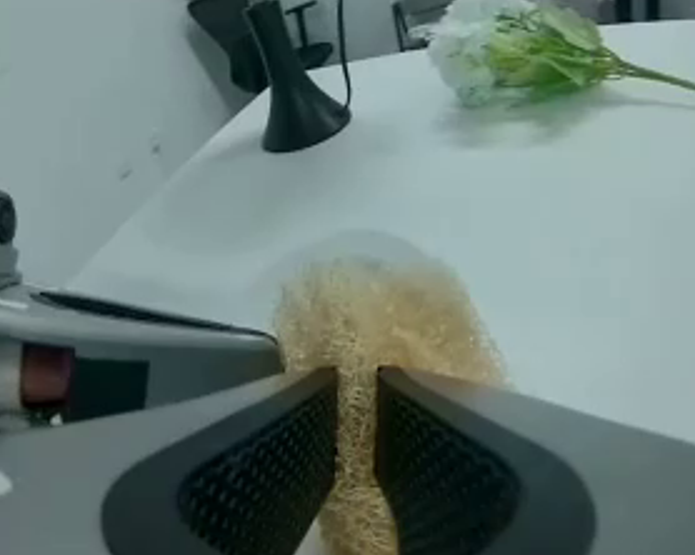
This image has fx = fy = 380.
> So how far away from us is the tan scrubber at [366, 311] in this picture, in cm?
It's 12.1 cm away.
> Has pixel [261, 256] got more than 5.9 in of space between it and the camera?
Yes
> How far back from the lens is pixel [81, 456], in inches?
2.4 in or so.
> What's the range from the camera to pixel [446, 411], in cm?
Close to 8.4 cm.
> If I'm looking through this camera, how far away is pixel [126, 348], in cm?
Pixel [126, 348] sits about 9.8 cm away.
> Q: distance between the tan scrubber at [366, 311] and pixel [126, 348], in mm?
That's roughly 70 mm.
